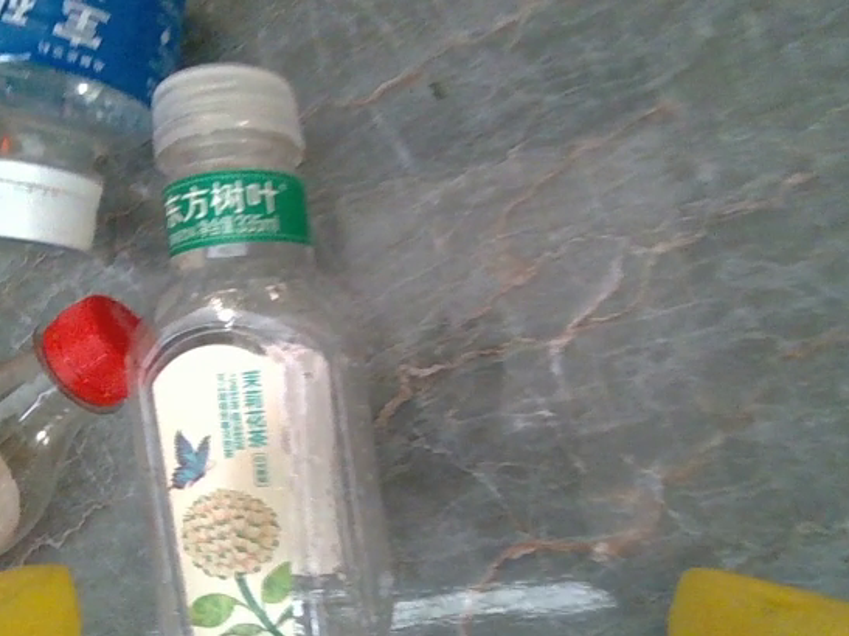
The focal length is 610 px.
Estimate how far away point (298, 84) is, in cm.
19.8
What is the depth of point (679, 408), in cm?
18.5
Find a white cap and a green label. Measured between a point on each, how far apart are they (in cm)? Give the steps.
White cap: pixel (33, 202), depth ≈ 16.5 cm
Green label: pixel (219, 208), depth ≈ 15.3 cm
Offset across the image ≈ 5.4 cm
Depth offset = 16.5 - 15.3 = 1.2 cm
Straight-line distance = √(offset across the image² + depth offset²) = √(5.4² + 1.2²) = 5.5 cm
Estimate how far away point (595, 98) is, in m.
0.18
